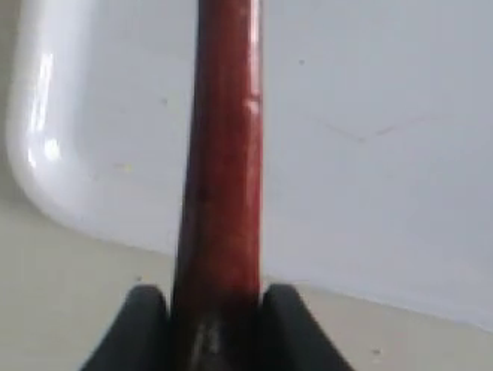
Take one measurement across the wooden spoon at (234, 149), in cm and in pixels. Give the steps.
Physical size ≈ 1.1 cm
Edge pixels: (188, 148), (262, 151)
Apparent size = √((262 − 188)² + (151 − 148)²) = 74 px
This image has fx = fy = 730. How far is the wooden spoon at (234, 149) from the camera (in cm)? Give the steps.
Depth = focal length × physical size / apparent size = 730 × 1.1 / 74 = 10.9 cm
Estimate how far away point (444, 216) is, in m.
0.228
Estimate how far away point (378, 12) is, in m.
0.210
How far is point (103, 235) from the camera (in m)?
0.231
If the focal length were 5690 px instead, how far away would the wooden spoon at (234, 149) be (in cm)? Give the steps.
Depth = focal length × physical size / apparent size = 5690 × 1.1 / 74 = 84.6 cm
